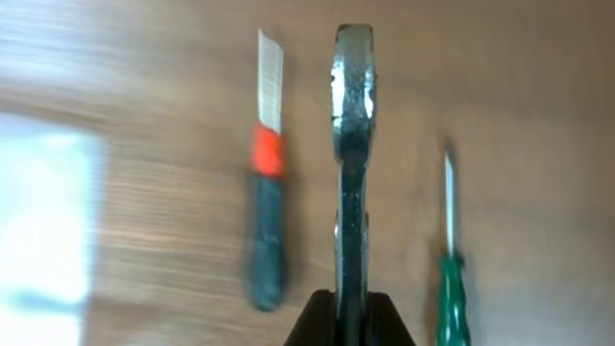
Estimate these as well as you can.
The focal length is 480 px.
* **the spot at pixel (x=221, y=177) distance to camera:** 27.3cm.
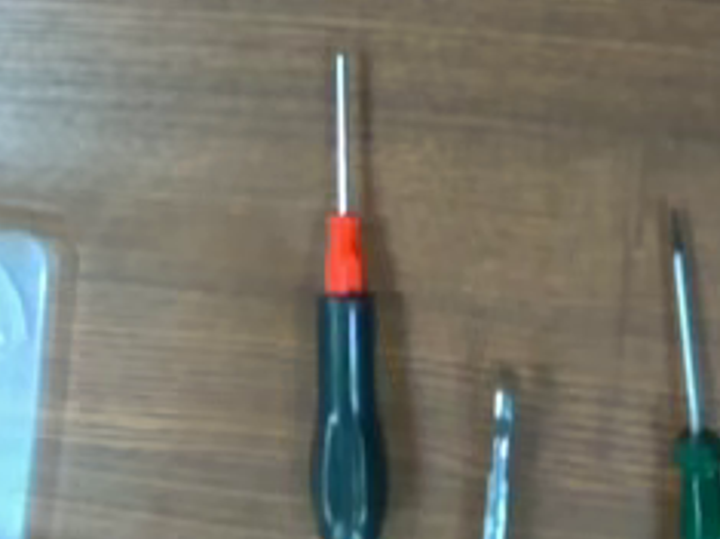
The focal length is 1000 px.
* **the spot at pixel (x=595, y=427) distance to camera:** 30.2cm.
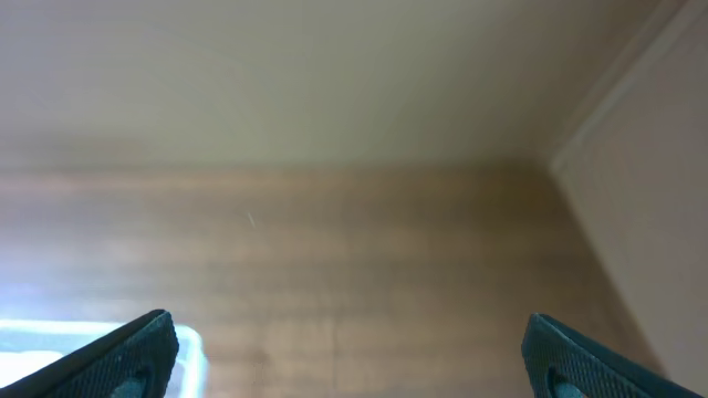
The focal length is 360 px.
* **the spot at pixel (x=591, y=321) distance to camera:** 56.7cm.
